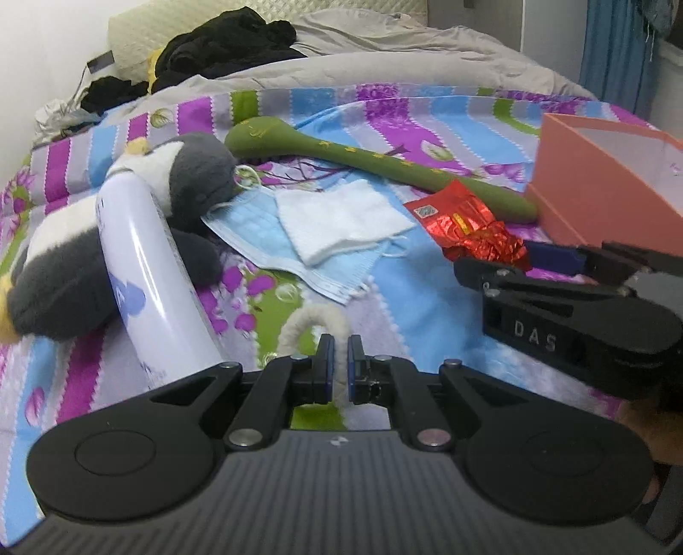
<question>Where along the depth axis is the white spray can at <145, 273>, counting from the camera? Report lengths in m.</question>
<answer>Maybe 0.190 m.</answer>
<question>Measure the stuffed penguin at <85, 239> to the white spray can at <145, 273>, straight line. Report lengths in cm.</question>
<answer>Roughly 9.1 cm in a straight line.</answer>
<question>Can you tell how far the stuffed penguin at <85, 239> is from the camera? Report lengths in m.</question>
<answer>Somewhere near 0.208 m.</answer>
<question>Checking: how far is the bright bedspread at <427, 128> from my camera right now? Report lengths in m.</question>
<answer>Close to 0.473 m.</answer>
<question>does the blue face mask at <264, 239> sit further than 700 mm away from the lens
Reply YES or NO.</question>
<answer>NO</answer>
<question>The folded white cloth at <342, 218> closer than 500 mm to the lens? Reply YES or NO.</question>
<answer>YES</answer>
